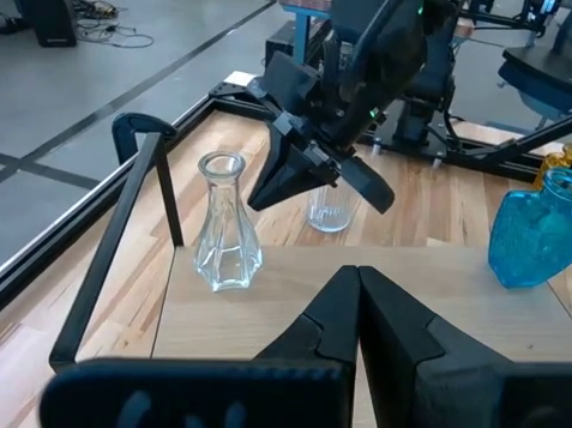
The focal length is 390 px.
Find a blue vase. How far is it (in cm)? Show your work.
Position in the image: (543, 231)
Opposite edges: (524, 191), (566, 266)
Span in pixels = √((566 − 524)² + (266 − 191)²) = 86 px
Actual span ≈ 8.6 cm
Depth = focal length × actual span / span in pixels = 390 × 8.6 / 86 = 39.0 cm
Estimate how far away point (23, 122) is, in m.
2.15
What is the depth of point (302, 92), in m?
0.28
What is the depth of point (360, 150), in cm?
68.4
